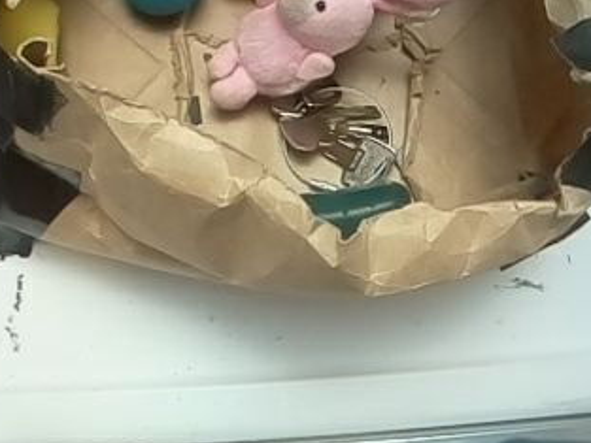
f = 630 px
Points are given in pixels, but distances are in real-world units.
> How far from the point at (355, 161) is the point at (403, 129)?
Roughly 2.9 centimeters.
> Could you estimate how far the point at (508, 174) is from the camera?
The depth is 30.2 centimeters.
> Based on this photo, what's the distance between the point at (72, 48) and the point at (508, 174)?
~21.7 centimeters
